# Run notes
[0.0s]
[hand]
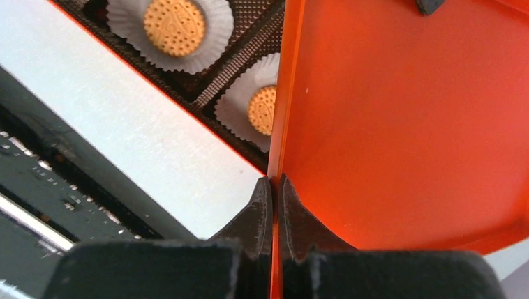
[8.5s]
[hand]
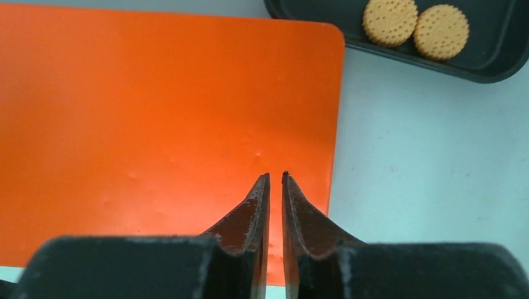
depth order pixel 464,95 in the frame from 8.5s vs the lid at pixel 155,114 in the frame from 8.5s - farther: pixel 464,95 in the frame from 8.5s
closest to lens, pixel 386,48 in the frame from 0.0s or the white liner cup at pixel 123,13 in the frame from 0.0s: pixel 386,48 in the frame from 0.0s
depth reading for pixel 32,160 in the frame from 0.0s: 27.4 cm
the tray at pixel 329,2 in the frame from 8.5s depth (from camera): 27.2 cm
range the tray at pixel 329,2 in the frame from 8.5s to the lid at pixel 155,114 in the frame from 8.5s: 18.4 cm
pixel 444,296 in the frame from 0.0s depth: 3.0 cm
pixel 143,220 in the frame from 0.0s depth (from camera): 32.3 cm
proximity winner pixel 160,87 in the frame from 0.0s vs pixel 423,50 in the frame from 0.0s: pixel 423,50 in the frame from 0.0s
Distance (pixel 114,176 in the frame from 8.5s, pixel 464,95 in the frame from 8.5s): 31.2 cm
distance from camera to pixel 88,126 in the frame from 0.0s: 27.6 cm
